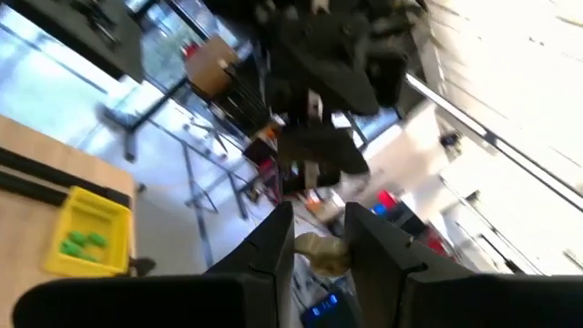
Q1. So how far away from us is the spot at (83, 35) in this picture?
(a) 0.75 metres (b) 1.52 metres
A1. (a)

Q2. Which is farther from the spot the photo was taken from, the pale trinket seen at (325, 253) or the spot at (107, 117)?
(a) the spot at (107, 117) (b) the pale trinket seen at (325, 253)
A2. (a)

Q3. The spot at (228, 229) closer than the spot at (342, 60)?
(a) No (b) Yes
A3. (a)

